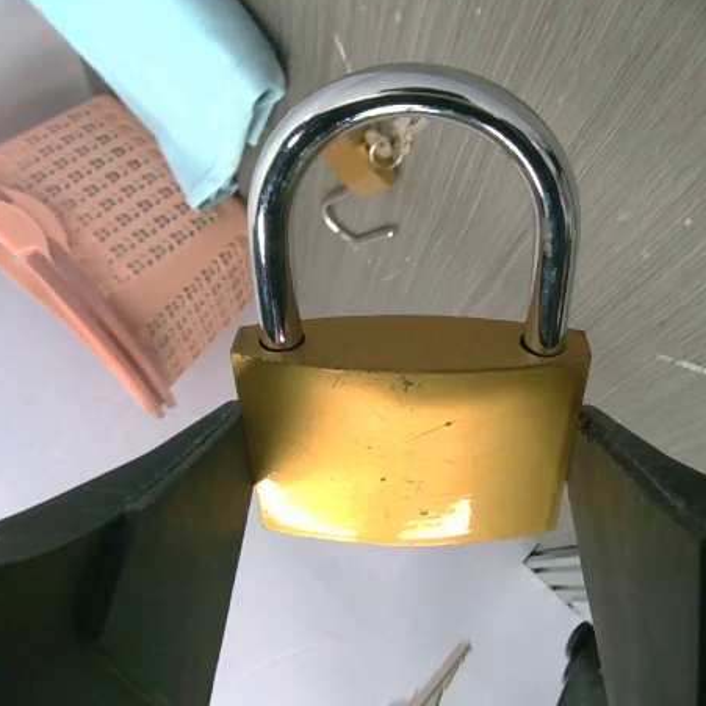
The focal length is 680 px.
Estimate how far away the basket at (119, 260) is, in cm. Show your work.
Physical size ≈ 25.4 cm
Edges: (17, 137), (219, 333)
Size in the image = √((219 - 17)² + (333 - 137)²) = 281 px
Distance = focal length · physical size / size in the image = 680 · 25.4 / 281 = 61.5 cm
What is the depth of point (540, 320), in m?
0.124
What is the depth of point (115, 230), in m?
0.582
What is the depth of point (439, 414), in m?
0.127
